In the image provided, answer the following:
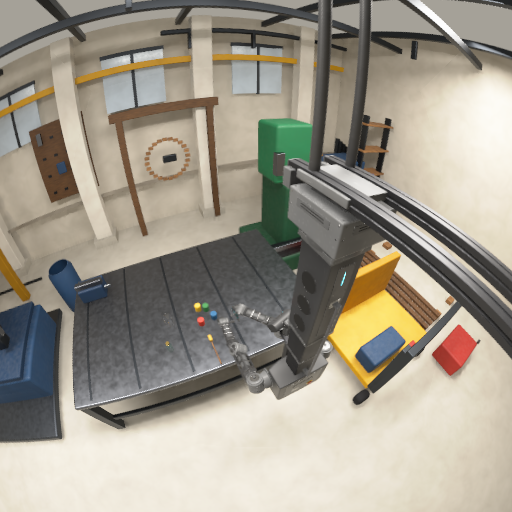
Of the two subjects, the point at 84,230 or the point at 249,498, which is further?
the point at 84,230

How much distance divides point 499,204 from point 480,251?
433.3 centimetres

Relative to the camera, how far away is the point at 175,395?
90.57 inches

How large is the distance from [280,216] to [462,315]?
3534 mm

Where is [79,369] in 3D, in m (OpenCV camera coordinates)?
(-1.601, 1.030, 1.630)

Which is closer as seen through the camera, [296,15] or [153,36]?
[296,15]

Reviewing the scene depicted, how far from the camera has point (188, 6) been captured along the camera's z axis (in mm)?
1636

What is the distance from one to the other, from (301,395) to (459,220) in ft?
13.555

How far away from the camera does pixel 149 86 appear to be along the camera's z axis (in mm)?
3265

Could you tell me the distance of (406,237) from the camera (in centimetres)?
38.4

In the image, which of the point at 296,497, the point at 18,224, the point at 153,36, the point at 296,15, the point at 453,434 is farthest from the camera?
the point at 18,224

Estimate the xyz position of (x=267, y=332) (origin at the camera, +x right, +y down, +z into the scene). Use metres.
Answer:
(0.101, 0.672, 2.063)

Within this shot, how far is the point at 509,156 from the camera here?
2100 millimetres

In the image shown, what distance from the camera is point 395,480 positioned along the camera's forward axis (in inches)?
56.17

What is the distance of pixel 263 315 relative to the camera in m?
1.755

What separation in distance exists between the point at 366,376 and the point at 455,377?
1576 millimetres

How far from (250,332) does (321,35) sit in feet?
6.768

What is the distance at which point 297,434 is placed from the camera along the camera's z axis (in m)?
1.993

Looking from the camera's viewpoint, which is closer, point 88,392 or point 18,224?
point 88,392

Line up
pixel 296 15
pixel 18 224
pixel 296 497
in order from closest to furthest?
pixel 296 497, pixel 296 15, pixel 18 224

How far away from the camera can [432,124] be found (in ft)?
10.685

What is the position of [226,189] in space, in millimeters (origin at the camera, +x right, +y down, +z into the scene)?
(-682, -1537, 5453)

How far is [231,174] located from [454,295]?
17.694 ft
